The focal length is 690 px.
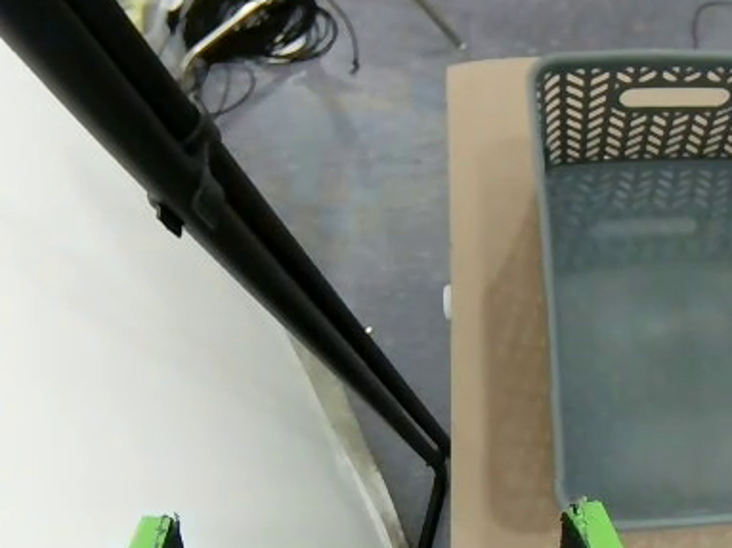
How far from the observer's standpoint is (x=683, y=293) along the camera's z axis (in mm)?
485

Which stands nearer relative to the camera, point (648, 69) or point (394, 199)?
point (648, 69)

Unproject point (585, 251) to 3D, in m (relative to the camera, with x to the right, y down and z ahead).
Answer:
(0.168, -0.019, 0.514)

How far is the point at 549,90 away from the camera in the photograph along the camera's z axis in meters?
0.460

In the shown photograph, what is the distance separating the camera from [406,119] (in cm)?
166.3

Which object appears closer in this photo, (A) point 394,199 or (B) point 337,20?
(A) point 394,199

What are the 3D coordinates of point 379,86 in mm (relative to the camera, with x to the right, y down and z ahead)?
(30, -476, 1721)

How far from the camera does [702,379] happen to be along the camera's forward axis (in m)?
0.458

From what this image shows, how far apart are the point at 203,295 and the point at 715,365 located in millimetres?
788

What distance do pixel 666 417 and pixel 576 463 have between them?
74 mm

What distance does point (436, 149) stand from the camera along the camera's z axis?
1.612 m

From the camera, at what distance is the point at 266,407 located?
3.387 ft

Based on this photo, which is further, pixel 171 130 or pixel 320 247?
pixel 320 247

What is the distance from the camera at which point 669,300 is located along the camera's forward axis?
0.485 m

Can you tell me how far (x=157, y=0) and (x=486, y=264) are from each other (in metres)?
1.760

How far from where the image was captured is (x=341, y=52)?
1.795 meters

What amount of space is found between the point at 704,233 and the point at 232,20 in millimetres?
1550

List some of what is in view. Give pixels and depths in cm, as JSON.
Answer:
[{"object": "grey basket", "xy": [700, 277], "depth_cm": 48.6}]
